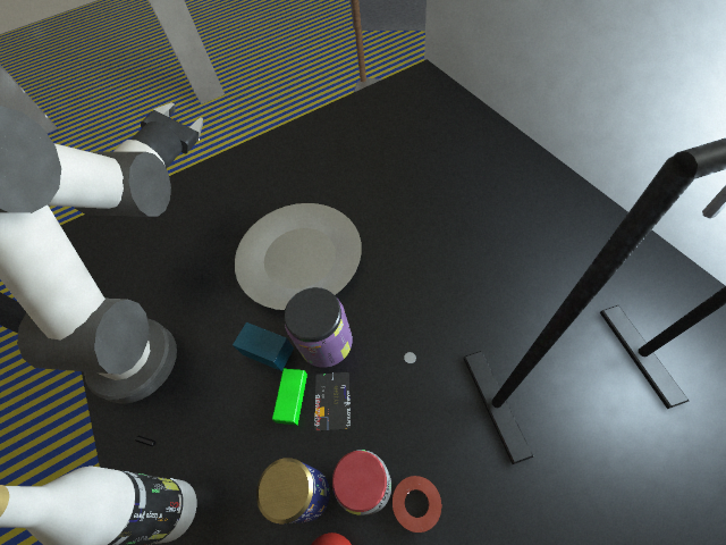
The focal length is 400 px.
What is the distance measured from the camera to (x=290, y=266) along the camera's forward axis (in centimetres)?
75.1

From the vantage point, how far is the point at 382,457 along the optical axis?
0.568 metres

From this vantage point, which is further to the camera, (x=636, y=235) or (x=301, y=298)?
(x=301, y=298)

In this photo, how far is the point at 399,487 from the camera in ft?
1.738

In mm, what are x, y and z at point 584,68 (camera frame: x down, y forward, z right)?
(-350, 683, 381)

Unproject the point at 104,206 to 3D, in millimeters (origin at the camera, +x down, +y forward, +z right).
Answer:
(-102, 610, -396)

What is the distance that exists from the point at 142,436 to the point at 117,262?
364mm

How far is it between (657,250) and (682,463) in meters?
0.351

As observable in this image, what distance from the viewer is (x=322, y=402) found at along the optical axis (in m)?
0.616

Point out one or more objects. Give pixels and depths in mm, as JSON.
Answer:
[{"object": "can", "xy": [292, 492], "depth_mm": 447}, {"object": "jar", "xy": [361, 483], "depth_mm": 466}, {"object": "card", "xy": [332, 401], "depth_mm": 615}]

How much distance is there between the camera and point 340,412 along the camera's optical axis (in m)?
0.605

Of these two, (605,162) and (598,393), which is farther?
(605,162)

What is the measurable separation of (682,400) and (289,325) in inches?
22.14

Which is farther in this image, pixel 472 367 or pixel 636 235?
pixel 472 367

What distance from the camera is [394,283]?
71.5cm

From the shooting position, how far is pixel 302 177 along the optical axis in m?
0.876

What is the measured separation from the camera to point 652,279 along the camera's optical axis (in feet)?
2.199

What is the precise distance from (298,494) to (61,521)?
22.0cm
